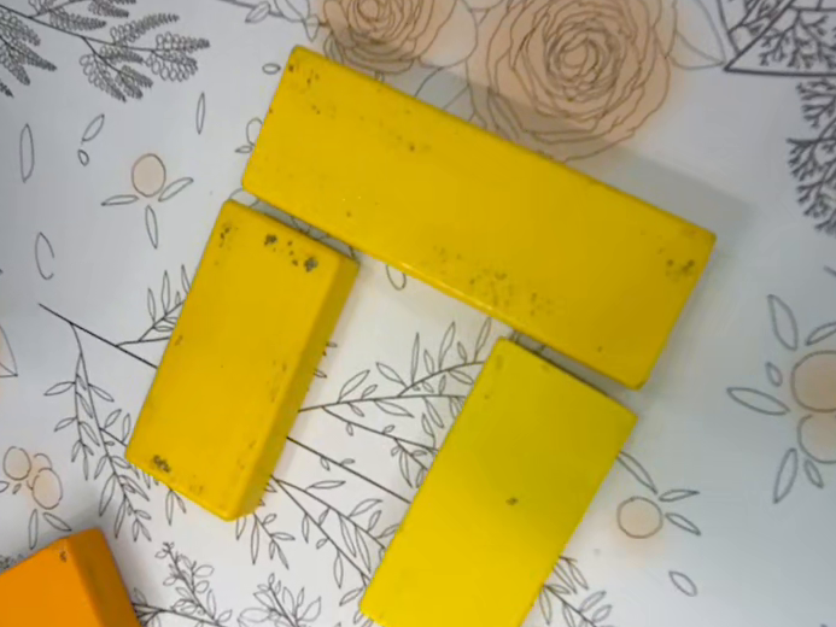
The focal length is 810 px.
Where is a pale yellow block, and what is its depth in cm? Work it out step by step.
Position in the image: (273, 280)
Edges: (183, 496), (294, 229)
Size in pixels = sqrt((294 - 183)**2 + (496 - 229)**2) = 289 px
True size ~ 5.9 cm
Distance from the camera = focal length * true size / size in pixels = 810 * 5.9 / 289 = 16.5 cm
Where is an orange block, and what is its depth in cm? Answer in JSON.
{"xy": [47, 617], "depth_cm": 19.0}
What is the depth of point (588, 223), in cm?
15.1
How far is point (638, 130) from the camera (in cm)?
16.1
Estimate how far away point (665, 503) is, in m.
0.163
